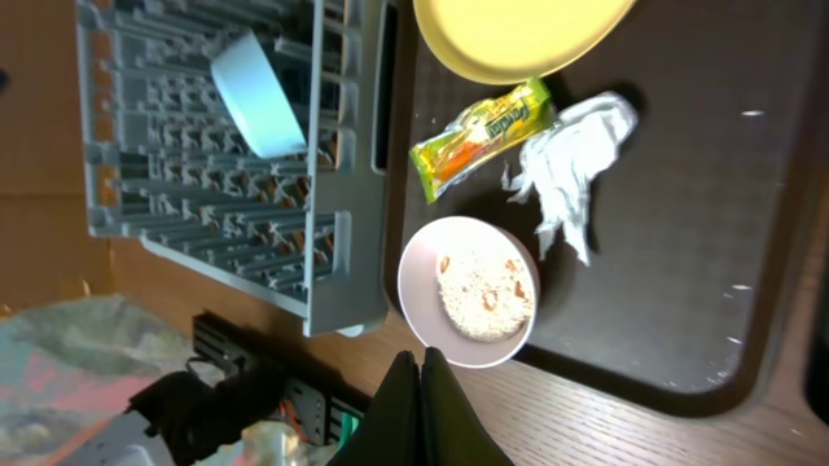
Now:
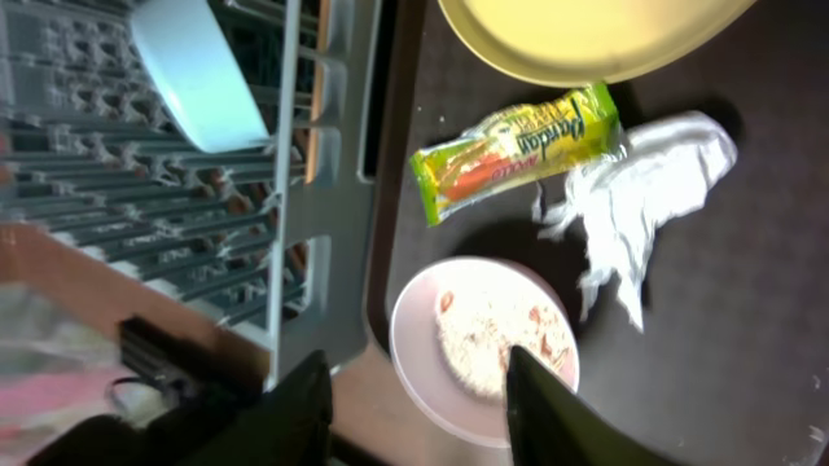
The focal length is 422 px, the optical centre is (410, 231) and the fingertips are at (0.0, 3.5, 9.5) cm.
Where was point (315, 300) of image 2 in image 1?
[341, 265]
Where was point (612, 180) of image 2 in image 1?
[545, 145]
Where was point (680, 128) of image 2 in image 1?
[594, 103]
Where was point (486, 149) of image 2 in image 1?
[465, 138]
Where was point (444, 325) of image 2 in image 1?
[444, 283]
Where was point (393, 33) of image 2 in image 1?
[394, 60]
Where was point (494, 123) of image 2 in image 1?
[466, 117]
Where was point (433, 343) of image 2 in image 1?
[436, 299]
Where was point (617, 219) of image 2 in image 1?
[554, 175]
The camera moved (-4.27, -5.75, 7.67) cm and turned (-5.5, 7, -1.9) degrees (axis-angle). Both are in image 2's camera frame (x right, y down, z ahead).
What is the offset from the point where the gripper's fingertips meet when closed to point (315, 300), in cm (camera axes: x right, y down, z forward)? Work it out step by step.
Match in image 1: (341, 265)
Lens distortion: small
Corrected for the turn = (341, 265) rotated by (5.5, -7, 1.9) degrees = (287, 222)
Disparity in y = 222 - 300 = -78 px
Pixels from centre = 222 - 231 = -9 px
Depth = (focal length · move down - pixels from centre · move ahead) / disparity = (422 · (-5.75) - (-9) · 7.67) / (-78) = (-2426.5 - (-69.03)) / (-78) = -2357.47 / (-78) = 30.2 cm
Right of the camera = (x - centre x) · depth / focal length = (315 - 410) · 30.2 / 422 = -6.8 cm
Down from the camera = (y - centre y) · depth / focal length = (300 - 231) · 30.2 / 422 = 4.9 cm
Offset = (right, down, depth) - fingertips = (-6.8, 4.9, 30.2) - (0.0, 3.5, 9.5) = (-6.8, 1.4, 20.7) cm
Between the fingers? no
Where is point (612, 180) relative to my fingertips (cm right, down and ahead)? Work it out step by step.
Match in image 1: (545, 145)
Lens distortion: small
Corrected for the turn = (545, 145) rotated by (5.5, -7, 1.9) degrees = (496, 109)
Disparity in x = 496 - 612 = -116 px
Pixels from centre = 496 - 410 = 86 px
Depth = (focal length · move right - pixels from centre · move ahead) / disparity = (422 · (-4.27) - 86 · 7.67) / (-116) = (-1801.94 - 659.62) / (-116) = -2461.56 / (-116) = 21.2 cm
Right of the camera = (x - centre x) · depth / focal length = (612 - 410) · 21.2 / 422 = 10.1 cm
Down from the camera = (y - centre y) · depth / focal length = (180 - 231) · 21.2 / 422 = -2.6 cm
Offset = (right, down, depth) - fingertips = (10.1, -2.6, 21.2) - (0.0, 3.5, 9.5) = (10.1, -6.1, 11.7) cm
Between the fingers? no
